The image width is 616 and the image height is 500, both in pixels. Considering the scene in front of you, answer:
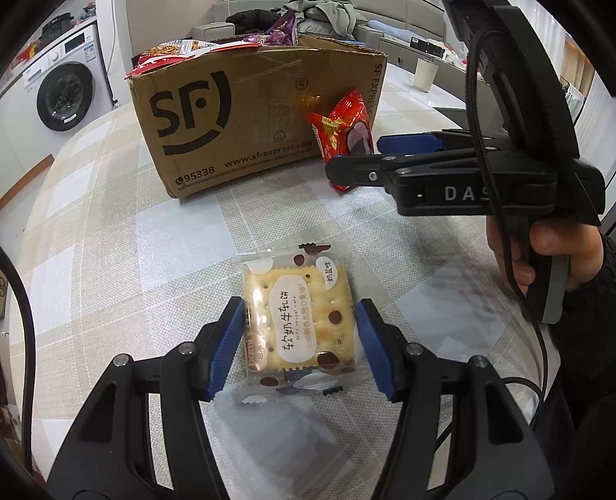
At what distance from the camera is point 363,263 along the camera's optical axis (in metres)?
0.165

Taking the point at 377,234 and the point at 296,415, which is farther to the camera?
the point at 377,234

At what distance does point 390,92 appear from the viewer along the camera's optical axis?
436mm

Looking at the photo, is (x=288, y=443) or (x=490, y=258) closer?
(x=288, y=443)

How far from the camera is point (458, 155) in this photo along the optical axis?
0.279 feet

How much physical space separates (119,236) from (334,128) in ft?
0.689

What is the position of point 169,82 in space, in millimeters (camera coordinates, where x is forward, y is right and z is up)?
(109, -89, 110)

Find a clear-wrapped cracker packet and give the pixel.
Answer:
(298,321)

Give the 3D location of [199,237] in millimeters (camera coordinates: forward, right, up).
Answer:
(173, -81, 8)

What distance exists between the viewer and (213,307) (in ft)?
0.469

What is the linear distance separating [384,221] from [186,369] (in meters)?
0.176

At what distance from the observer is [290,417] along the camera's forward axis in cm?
10.8

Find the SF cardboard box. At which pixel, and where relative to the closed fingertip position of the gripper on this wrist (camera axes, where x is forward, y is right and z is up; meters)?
(246, 119), offset (0.031, -0.044, 0.136)

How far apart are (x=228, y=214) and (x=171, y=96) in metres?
0.107

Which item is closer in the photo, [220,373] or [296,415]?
[220,373]

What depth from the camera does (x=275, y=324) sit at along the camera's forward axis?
0.110 meters

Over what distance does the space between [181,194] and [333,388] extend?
19.1 centimetres

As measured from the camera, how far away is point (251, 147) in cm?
18.6

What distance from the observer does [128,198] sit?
7.77 inches
